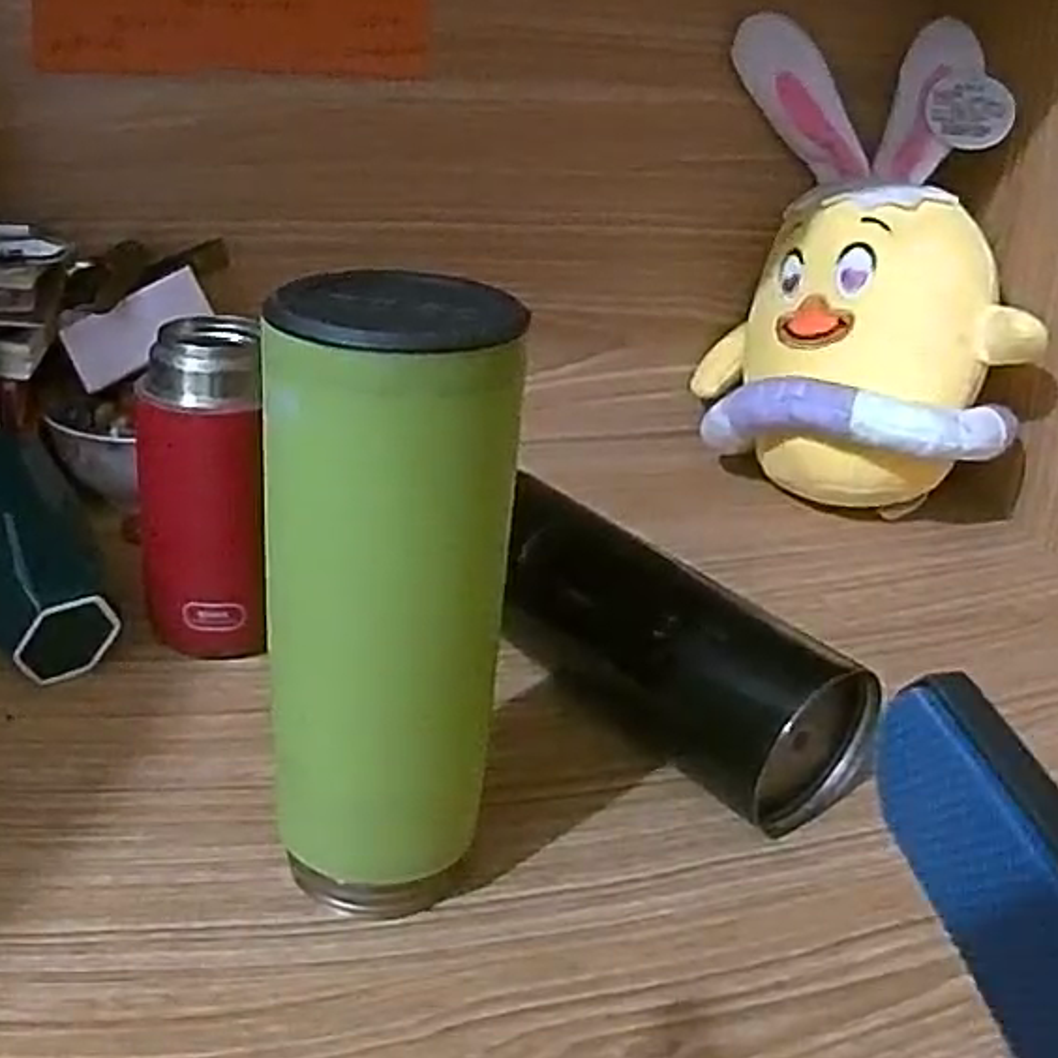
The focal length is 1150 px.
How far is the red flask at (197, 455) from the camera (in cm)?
46.2
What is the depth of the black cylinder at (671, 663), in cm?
41.1
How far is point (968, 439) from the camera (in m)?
0.525
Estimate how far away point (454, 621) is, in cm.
28.9
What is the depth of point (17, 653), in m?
0.404
